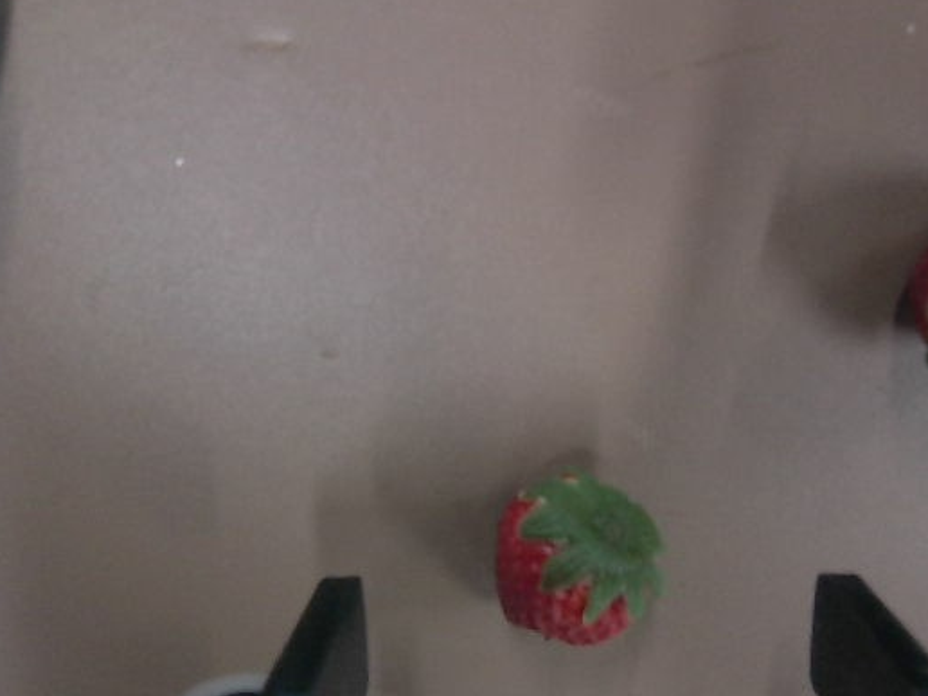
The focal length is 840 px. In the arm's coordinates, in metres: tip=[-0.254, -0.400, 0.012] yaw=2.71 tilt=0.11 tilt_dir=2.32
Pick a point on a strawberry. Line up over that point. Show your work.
Strawberry: at (578, 578)
Spot straight below the gripper: (587, 609)
Gap right in the picture ~ -0.002 m
Gap up in the picture ~ 0.010 m
Picture right, in the arm's axes = (cos(yaw), sin(yaw)) = (cos(2.71), sin(2.71)) = (-0.908, 0.418)
Picture up, in the arm's axes = (-sin(yaw), cos(yaw)) = (-0.418, -0.908)
Move = gap right * picture right + gap up * picture up = -0.002 * (-0.908, 0.418) + 0.010 * (-0.418, -0.908) = (-0.002, -0.010) m
New position = tip + move = (-0.254, -0.400) + (-0.002, -0.010) = (-0.256, -0.410) m
Distance to move = sqrt((-0.002)**2 + (-0.010)**2) = 0.010 m
Lined up before the move (within 0.02 m)? 0.010 < 0.02, so yes
